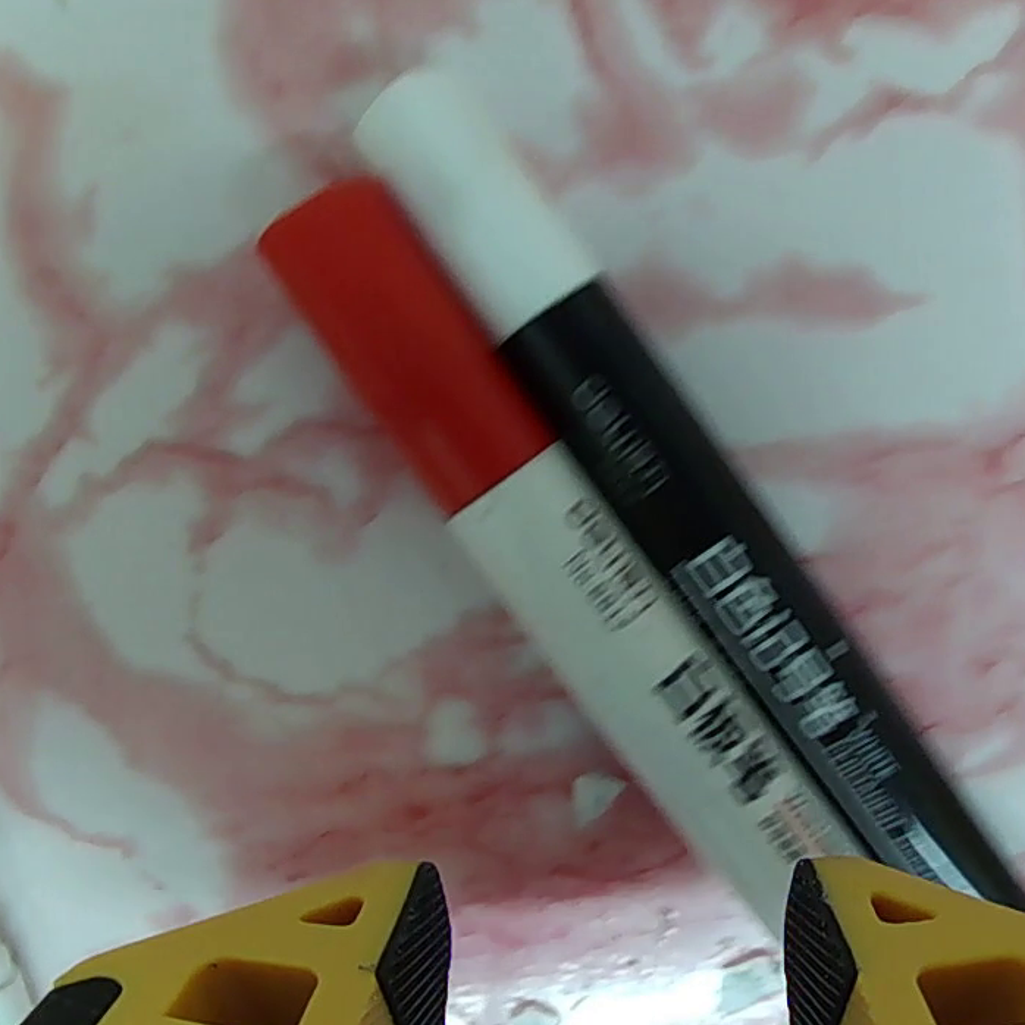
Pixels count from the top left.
- Looking at this photo, what's the depth of the red cap at 406,345?
- 108 mm
- Looking at the picture, what's the actual width of the red cap at 406,345?
- 16 mm
